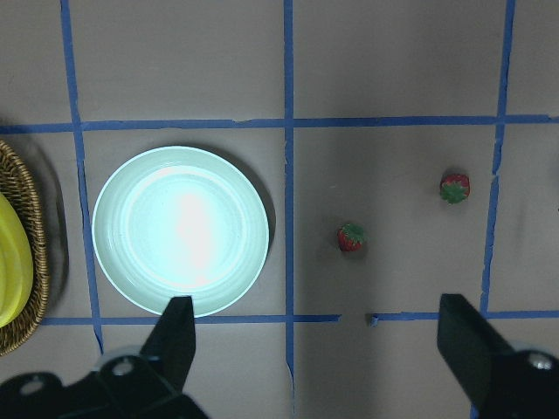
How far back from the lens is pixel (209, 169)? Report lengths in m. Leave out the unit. 0.45
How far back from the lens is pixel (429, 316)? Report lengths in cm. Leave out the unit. 50
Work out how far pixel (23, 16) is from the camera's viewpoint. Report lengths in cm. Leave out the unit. 43
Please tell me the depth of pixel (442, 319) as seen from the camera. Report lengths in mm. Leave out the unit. 142
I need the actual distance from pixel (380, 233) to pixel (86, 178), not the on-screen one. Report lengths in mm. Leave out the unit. 347
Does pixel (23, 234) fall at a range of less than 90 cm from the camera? yes
